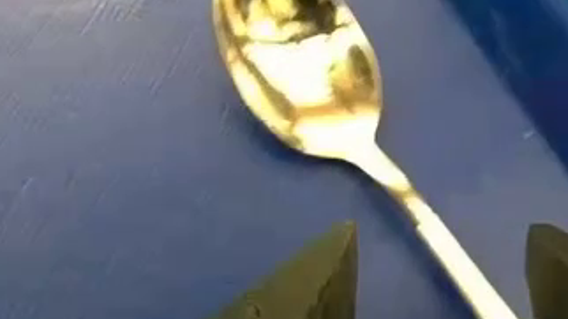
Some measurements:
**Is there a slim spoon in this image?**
Yes

